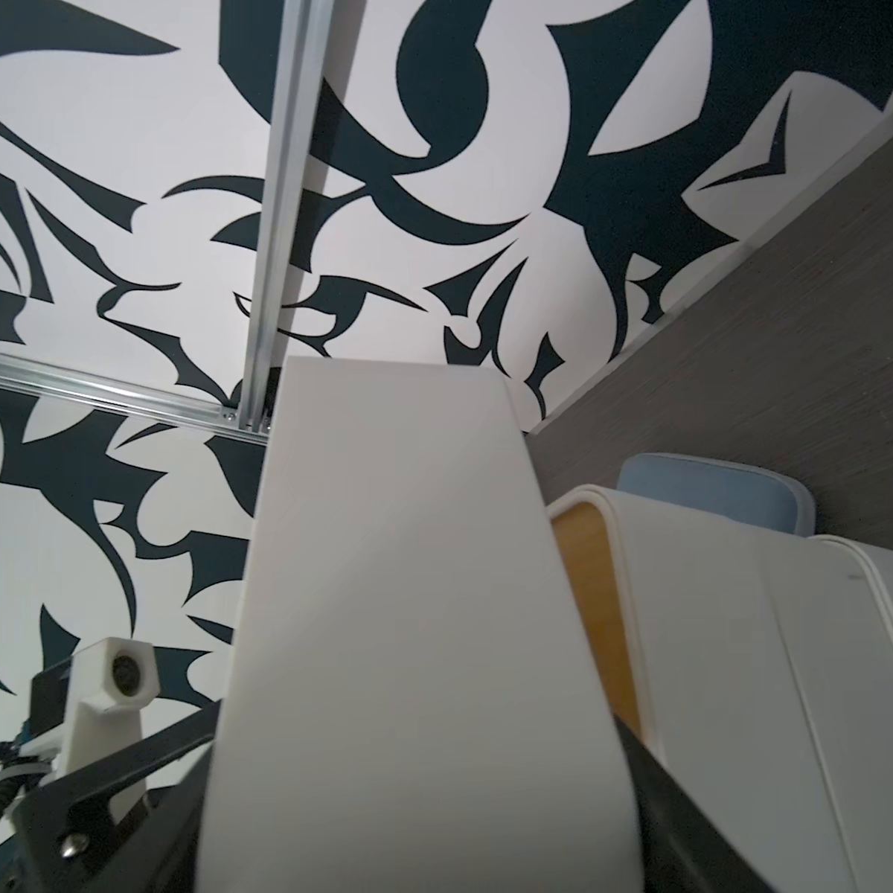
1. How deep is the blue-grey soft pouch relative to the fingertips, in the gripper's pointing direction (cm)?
28.0cm.
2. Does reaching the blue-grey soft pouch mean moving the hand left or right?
Right.
